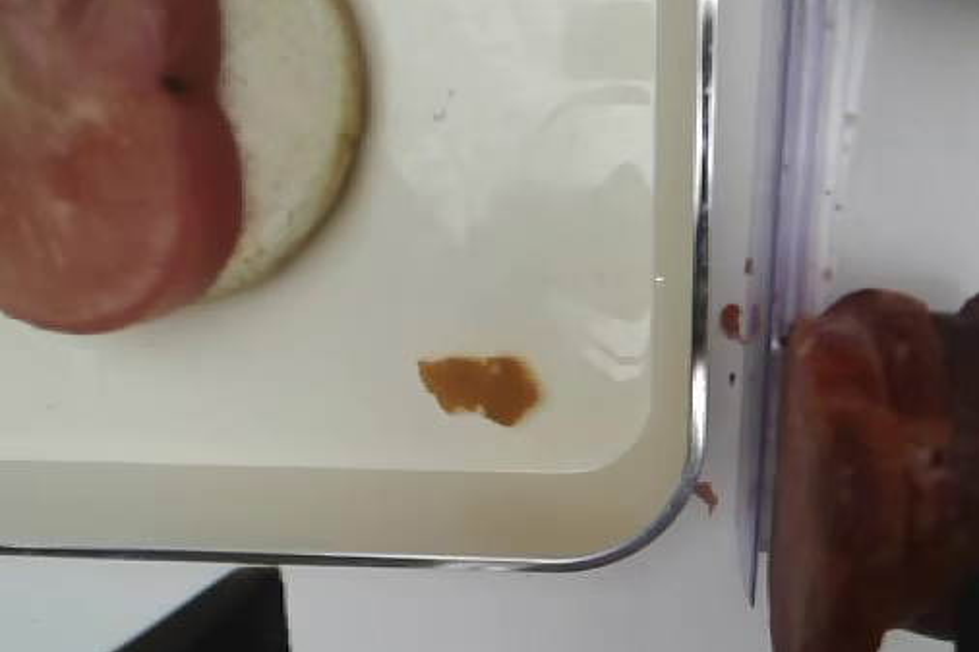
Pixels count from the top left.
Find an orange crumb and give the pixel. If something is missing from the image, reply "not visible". (478,387)
